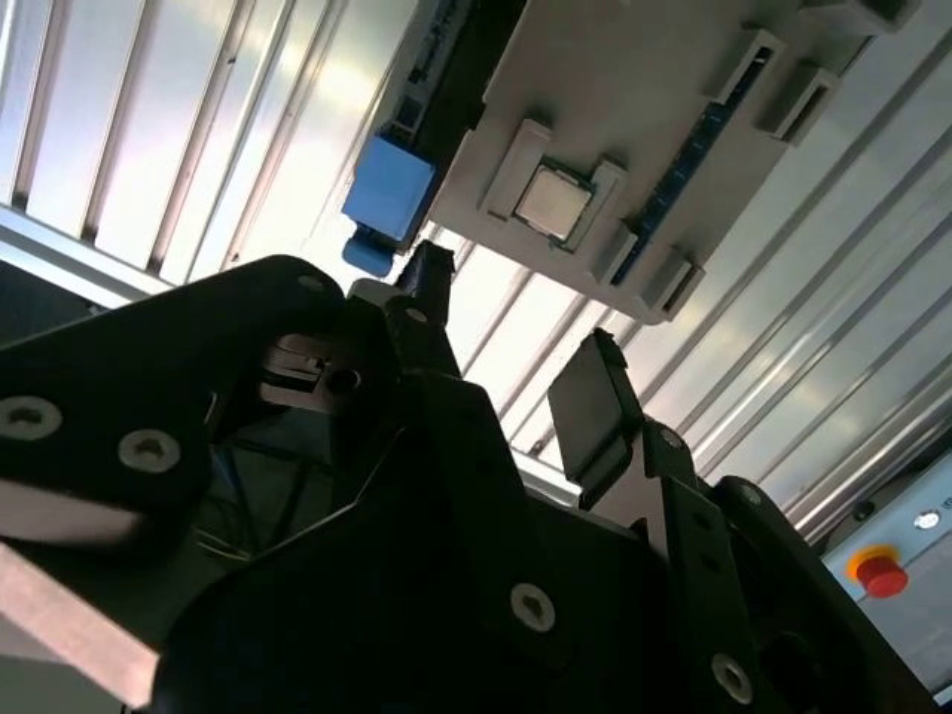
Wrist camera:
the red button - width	2.8 centimetres.
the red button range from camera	40.7 centimetres.
